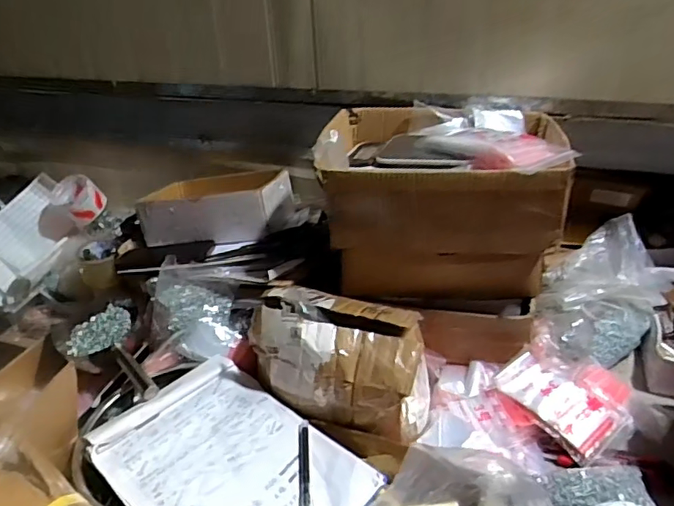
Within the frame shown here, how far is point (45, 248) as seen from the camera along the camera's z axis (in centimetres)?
117.2

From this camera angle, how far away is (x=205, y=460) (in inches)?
25.66

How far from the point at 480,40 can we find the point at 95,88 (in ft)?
2.433

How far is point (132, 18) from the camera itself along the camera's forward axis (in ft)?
3.232

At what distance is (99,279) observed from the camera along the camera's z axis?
1003 millimetres

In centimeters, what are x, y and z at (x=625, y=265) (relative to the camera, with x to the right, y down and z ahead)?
(44.8, 2.0, 87.6)

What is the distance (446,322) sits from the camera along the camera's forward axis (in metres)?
0.872

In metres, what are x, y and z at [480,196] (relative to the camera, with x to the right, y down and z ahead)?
(0.179, -0.071, 0.699)

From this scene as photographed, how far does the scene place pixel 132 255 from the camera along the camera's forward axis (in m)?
0.985

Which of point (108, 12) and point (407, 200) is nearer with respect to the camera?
point (407, 200)

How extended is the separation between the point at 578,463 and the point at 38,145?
48.54 inches

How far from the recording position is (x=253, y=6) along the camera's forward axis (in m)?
0.911

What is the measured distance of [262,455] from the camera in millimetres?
654

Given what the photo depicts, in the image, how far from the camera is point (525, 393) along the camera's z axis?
0.758 meters

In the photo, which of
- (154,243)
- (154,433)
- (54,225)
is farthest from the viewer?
(54,225)

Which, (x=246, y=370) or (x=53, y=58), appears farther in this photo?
(x=53, y=58)

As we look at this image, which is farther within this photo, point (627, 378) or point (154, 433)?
point (627, 378)

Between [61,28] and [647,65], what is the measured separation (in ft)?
3.290

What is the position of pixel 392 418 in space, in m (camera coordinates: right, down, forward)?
(0.068, 0.203, 0.684)

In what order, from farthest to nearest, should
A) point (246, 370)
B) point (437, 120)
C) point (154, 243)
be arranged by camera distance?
point (154, 243), point (437, 120), point (246, 370)

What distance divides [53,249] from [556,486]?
1.025 metres

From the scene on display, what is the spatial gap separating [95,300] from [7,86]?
54.5cm

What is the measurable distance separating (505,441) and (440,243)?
0.905 ft
